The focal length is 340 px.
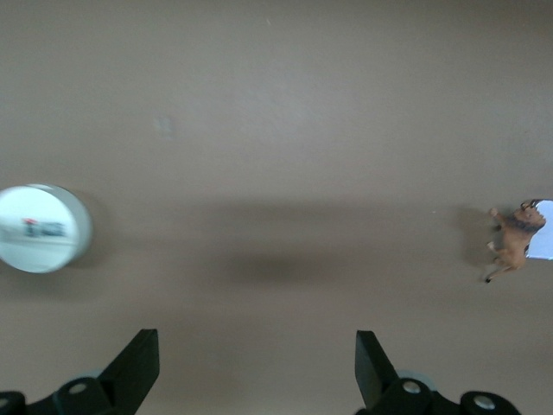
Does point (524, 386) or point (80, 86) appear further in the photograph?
point (524, 386)

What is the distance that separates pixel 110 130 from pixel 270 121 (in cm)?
22.0

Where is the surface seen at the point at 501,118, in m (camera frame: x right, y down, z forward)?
(0.305, -0.127, 0.455)

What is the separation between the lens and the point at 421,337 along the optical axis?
20.24 inches

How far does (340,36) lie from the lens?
17.14 inches

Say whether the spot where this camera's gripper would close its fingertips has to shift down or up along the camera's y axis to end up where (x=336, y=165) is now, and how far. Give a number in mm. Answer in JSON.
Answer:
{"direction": "up", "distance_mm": 126}

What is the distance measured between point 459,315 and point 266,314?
0.294 meters

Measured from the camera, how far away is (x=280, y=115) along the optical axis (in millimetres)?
453

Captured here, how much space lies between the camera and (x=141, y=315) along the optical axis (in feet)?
1.653

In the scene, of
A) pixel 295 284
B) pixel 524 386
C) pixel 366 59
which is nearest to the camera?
pixel 366 59

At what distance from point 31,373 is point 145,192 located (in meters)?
0.347

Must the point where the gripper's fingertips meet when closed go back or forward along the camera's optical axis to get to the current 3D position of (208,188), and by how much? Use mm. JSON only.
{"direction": "forward", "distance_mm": 306}

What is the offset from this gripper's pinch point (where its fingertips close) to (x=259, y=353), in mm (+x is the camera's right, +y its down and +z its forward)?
(-20, 157, 352)

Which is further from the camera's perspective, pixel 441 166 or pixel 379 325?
pixel 379 325

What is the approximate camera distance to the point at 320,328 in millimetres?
510

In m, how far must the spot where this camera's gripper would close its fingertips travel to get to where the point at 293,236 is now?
0.322

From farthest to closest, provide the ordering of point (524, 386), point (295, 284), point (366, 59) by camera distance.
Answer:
1. point (524, 386)
2. point (295, 284)
3. point (366, 59)

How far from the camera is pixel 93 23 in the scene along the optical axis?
430mm

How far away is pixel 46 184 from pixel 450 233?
58.1 centimetres

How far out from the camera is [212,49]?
0.437m

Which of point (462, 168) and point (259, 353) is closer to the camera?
point (462, 168)

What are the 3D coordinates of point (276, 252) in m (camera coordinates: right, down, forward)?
(-0.005, 0.060, 0.488)

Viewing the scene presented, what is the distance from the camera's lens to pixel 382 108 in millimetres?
452

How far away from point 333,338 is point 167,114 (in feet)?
1.333

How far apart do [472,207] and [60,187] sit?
1.926 ft

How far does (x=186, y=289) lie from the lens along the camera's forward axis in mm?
497

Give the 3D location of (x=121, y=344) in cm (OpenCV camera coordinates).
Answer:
(-24.3, 20.5, 51.2)
